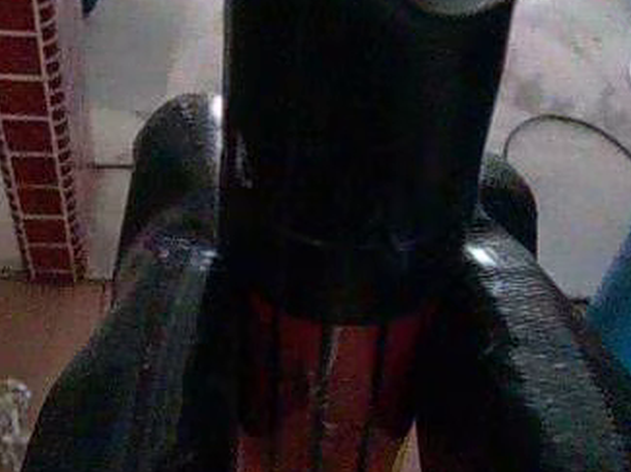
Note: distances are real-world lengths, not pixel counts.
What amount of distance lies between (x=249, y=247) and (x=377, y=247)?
0.01 m

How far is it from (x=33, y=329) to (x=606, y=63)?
1.03 metres

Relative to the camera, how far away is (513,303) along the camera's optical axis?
0.07 m

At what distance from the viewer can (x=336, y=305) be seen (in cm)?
7.2

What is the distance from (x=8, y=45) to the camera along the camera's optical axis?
0.65 metres

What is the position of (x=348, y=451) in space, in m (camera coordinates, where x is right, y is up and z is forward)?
(0.003, -0.023, 0.088)

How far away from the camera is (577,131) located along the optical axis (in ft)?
4.11

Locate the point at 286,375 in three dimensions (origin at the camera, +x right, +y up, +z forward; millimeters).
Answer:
(-3, -14, 80)

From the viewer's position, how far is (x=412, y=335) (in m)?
0.08

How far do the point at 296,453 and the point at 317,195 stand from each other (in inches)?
1.41

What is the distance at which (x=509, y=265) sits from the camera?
0.261 feet

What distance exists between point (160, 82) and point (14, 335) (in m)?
0.47

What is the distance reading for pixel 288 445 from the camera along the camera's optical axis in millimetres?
88

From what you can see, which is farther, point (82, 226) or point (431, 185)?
point (82, 226)

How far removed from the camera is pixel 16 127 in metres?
0.73

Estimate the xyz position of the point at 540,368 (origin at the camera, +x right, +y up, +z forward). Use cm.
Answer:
(1.8, -1.1, 6.7)

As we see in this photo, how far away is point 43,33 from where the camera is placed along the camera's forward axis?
644mm
